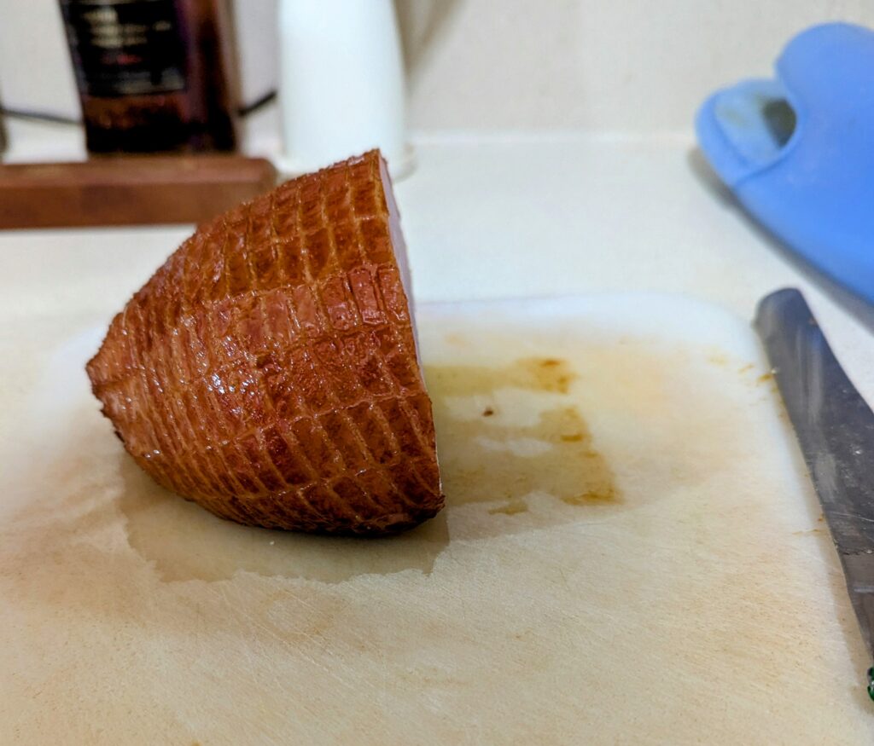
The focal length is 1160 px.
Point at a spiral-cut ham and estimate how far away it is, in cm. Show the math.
Pixel: (282, 363)
Endpoints: (279, 526), (287, 182)
Apparent span = √((287 - 279)² + (526 - 182)²) = 344 px
Physical span ≈ 12.0 cm
Depth = focal length × physical span / apparent span = 1160 × 12.0 / 344 = 40.5 cm
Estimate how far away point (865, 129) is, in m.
0.54
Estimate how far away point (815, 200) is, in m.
0.57
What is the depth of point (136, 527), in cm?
43.4
